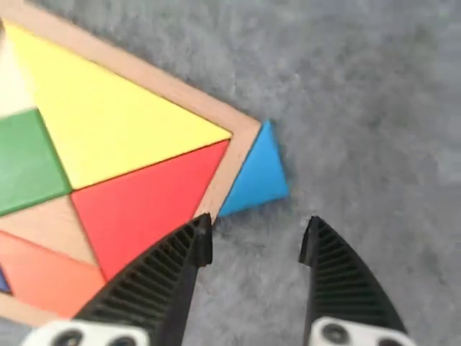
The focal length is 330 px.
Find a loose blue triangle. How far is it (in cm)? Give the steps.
Location: (256, 173)
Opposite edges: (242, 167), (288, 190)
Span in the image = sqrt((288 - 242)**2 + (190 - 167)**2) = 51 px
Physical span ~ 2.5 cm
Depth = focal length * physical span / span in the image = 330 * 2.5 / 51 = 16.2 cm
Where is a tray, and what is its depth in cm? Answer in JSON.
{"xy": [144, 78], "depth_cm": 14.0}
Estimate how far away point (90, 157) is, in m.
0.140
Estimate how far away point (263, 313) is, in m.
0.169
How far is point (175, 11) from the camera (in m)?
0.142
